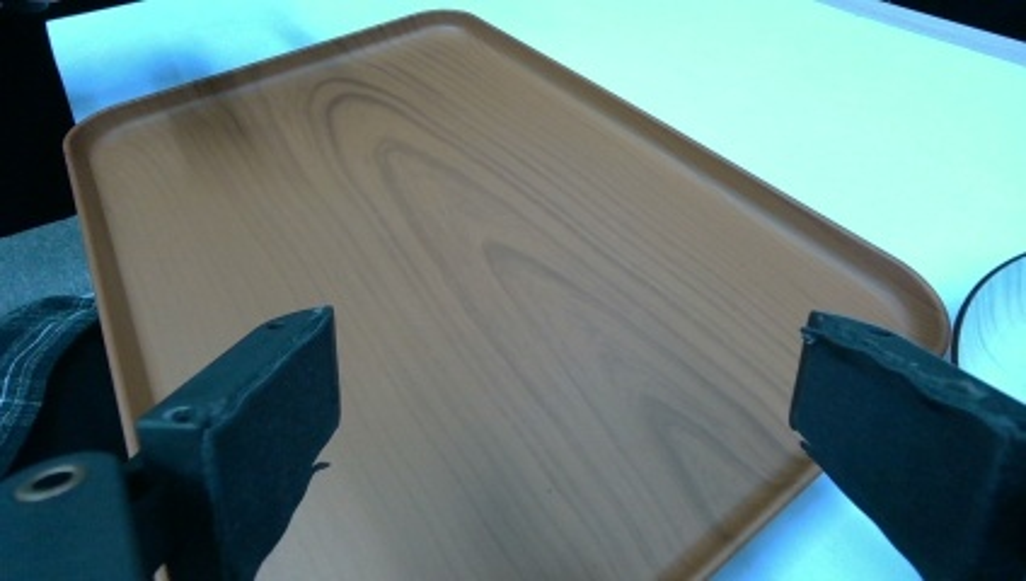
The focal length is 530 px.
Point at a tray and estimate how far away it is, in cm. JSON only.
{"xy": [482, 265], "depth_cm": 23.1}
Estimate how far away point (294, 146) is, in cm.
30.2
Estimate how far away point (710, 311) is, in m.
0.207
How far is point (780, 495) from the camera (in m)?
0.156
